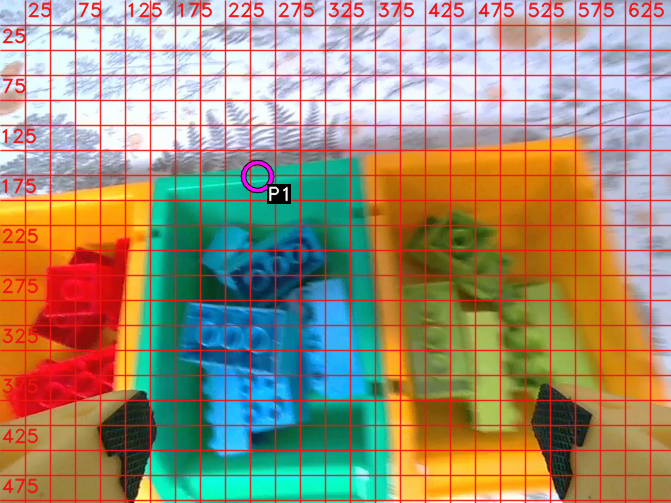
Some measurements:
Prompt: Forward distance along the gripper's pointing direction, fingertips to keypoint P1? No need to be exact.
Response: 16 cm

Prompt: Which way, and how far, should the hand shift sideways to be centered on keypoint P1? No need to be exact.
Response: left: 5 cm

